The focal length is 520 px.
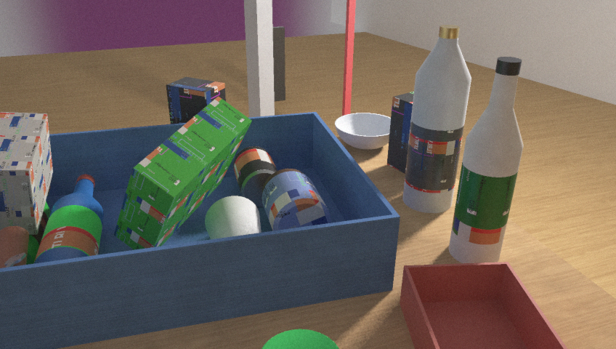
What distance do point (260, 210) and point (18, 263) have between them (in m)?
0.38

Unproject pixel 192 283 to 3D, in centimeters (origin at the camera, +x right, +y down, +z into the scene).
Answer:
(-14.1, 13.2, 63.1)

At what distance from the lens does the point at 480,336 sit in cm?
64.3

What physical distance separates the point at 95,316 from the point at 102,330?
0.076ft

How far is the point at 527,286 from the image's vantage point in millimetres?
733

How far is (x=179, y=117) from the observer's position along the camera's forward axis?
1003 mm

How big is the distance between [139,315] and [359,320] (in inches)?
10.84

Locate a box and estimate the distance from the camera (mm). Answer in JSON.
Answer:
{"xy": [24, 169], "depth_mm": 679}

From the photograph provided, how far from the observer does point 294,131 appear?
101.2 centimetres

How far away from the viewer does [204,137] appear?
0.72 meters

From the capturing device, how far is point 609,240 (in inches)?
85.15

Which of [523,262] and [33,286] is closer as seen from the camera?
[33,286]

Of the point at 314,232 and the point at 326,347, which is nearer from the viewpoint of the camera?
the point at 326,347

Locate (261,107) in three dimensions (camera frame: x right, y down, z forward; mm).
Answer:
(-256, -366, 2837)

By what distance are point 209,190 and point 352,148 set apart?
0.41 metres

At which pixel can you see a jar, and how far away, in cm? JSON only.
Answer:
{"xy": [293, 201], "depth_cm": 76.2}

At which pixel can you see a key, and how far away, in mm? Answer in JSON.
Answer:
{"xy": [14, 259], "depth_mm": 633}

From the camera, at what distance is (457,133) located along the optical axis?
849 mm

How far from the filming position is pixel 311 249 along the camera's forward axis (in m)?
0.66

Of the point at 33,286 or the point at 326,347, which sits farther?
the point at 33,286
